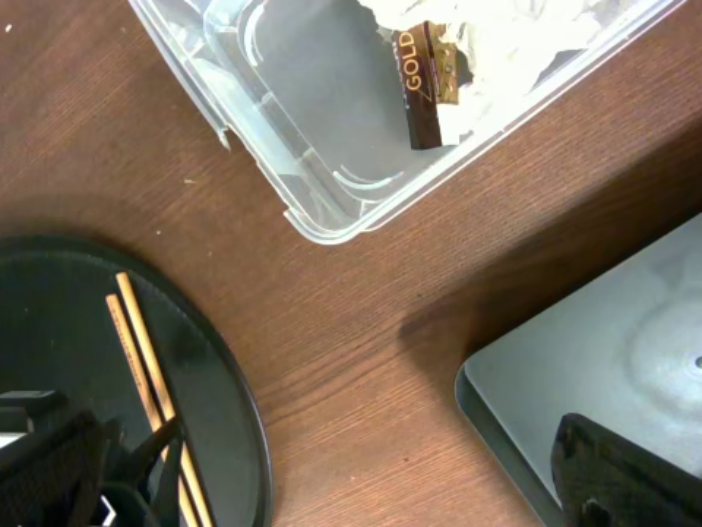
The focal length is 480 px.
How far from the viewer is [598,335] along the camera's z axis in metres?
0.307

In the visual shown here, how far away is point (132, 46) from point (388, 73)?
190 millimetres

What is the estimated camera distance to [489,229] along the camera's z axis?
31.3 cm

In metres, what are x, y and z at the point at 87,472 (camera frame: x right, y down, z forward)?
(-0.050, 0.040, 0.087)

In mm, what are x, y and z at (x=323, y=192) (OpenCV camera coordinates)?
(-18, -47, 315)

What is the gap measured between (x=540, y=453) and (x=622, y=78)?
0.795 ft

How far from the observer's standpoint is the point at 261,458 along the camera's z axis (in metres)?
0.349

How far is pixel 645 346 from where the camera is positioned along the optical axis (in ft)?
0.996

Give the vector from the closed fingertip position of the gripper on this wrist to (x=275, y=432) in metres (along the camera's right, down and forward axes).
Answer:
(-0.051, 0.091, 0.256)

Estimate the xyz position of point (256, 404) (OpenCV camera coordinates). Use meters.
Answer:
(-0.069, 0.102, 0.341)

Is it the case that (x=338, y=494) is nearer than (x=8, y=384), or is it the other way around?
(x=338, y=494)

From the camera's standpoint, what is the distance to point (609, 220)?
0.993 feet

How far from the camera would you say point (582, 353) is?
1.018 feet

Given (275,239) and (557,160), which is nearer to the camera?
(557,160)

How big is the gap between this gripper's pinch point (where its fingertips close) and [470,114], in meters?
0.234

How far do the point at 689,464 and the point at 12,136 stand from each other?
532 mm

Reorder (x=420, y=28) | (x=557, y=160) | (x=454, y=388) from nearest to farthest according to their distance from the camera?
1. (x=420, y=28)
2. (x=557, y=160)
3. (x=454, y=388)

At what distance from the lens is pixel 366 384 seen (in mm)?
336

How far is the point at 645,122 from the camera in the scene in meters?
0.294

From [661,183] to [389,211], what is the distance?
0.541ft

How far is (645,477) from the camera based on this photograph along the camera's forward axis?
2.79 inches

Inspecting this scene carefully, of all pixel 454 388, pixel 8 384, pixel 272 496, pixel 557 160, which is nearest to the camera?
pixel 557 160

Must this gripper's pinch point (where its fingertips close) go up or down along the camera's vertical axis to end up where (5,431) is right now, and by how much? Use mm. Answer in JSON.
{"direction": "down", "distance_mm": 38}

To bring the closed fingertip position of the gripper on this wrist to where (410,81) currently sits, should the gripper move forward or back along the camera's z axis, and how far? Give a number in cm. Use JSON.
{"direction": "forward", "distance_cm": 18.1}

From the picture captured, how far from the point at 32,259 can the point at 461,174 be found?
33.0 cm

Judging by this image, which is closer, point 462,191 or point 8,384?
point 462,191
